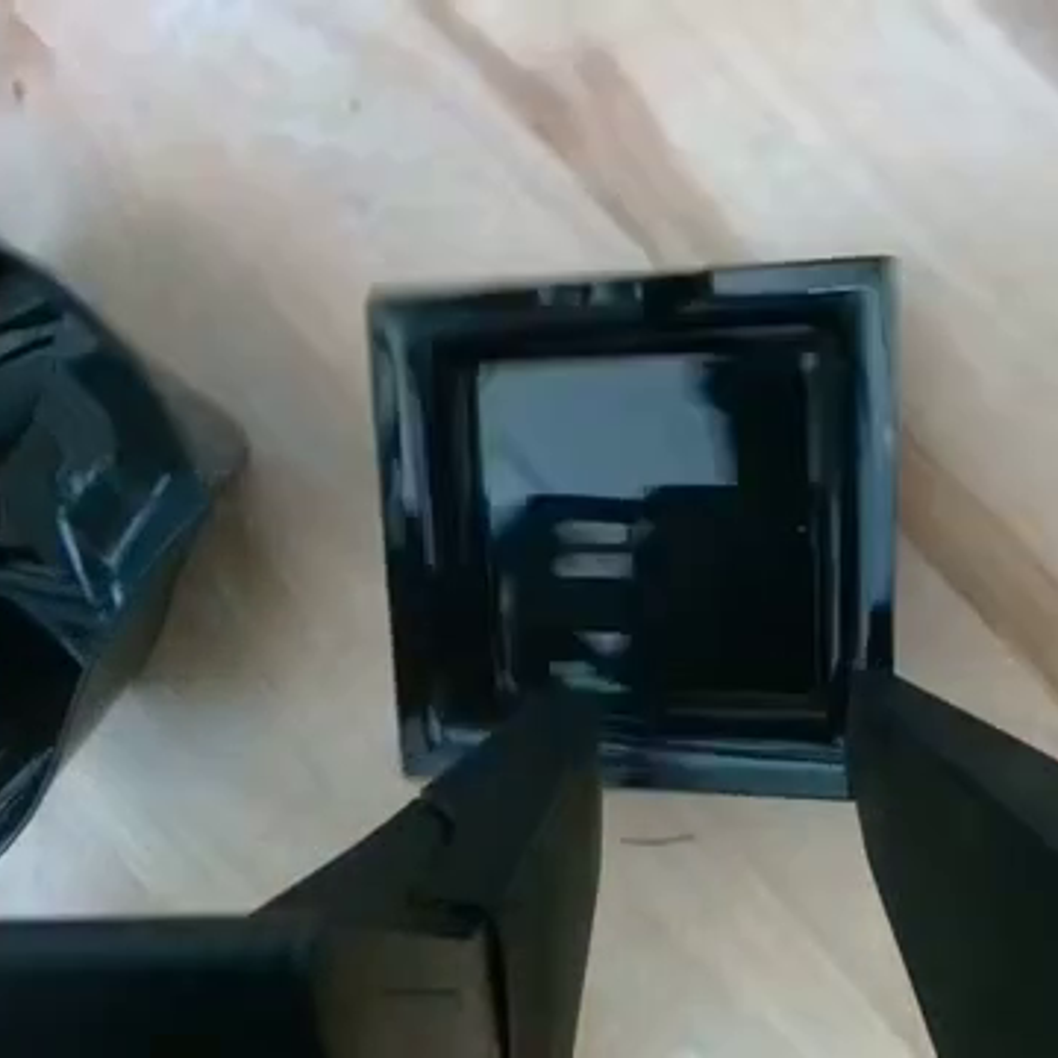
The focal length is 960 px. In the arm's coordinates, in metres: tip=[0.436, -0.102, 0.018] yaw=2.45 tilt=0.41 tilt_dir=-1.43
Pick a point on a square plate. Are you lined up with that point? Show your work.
Square plate: at (636, 512)
Spot straight below the gripper: (728, 690)
Gap right in the image ≈ -0.011 m
Gap up in the image ≈ 0.022 m
Image right, in the arm's axes = (cos(yaw), sin(yaw)) = (cos(2.45), sin(2.45)) = (-0.770, 0.638)
Image up, in the arm's axes = (-sin(yaw), cos(yaw)) = (-0.638, -0.770)
Move = gap right × image right + gap up × image up = -0.011 × (-0.770, 0.638) + 0.022 × (-0.638, -0.770) = (-0.006, -0.024) m
Goal = tip + move = (0.436, -0.102) + (-0.006, -0.024) = (0.430, -0.126) m
Distance to move = √((-0.006)² + (-0.024)²) = 0.025 m
Lined up (within 0.02 m)? 0.025 ≥ 0.02, so no
